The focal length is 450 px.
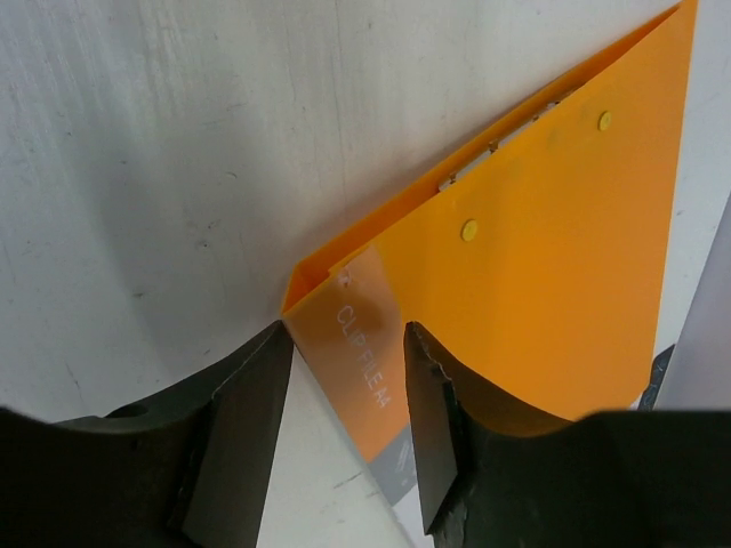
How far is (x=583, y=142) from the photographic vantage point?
18.7 cm

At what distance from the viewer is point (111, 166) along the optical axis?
0.112 m

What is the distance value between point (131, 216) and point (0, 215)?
2.8 cm

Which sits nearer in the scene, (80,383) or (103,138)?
(103,138)

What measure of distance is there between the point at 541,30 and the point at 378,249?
0.363 ft

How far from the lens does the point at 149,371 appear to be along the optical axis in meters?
0.140

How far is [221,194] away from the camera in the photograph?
0.130 meters

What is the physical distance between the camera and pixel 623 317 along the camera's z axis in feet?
0.968

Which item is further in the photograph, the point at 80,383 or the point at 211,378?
the point at 80,383

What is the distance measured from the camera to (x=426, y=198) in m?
0.156

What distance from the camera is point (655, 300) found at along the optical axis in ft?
1.055

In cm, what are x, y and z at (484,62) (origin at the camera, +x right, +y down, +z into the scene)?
(4.3, -7.9, 16.0)

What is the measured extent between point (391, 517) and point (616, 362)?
7.65 inches

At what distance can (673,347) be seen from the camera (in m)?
0.391

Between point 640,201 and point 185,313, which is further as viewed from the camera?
point 640,201

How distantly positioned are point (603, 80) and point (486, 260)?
0.088 metres

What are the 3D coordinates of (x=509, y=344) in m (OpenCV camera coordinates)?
(0.069, 0.030, 0.213)

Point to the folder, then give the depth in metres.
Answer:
[548, 263], 0.207 metres
